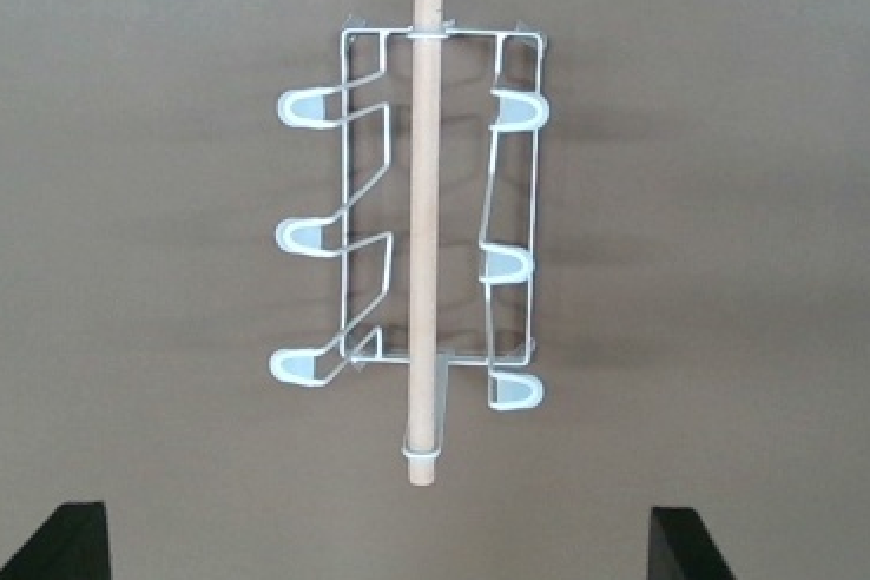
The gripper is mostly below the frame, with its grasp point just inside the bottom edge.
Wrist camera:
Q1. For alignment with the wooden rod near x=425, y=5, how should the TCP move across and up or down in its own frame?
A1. right by 0.5 cm, up by 13.7 cm

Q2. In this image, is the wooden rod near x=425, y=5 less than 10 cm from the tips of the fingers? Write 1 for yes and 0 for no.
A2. 0

